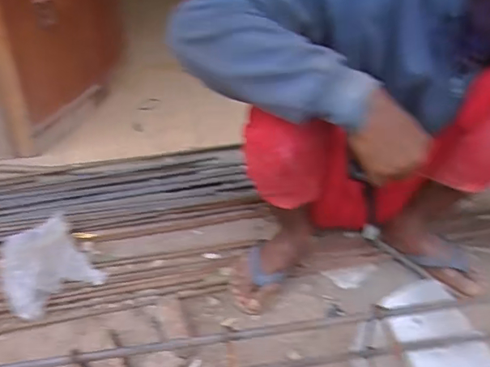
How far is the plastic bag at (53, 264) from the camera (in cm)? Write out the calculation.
Edge pixels: (5, 298), (86, 255)
True size ≈ 19.4 cm
Size in pixels = √((86 - 5)² + (298 - 255)²) = 92 px
Focal length ≈ 470 px
Distance from the camera = focal length · true size / size in pixels = 470 · 19.4 / 92 = 99.1 cm
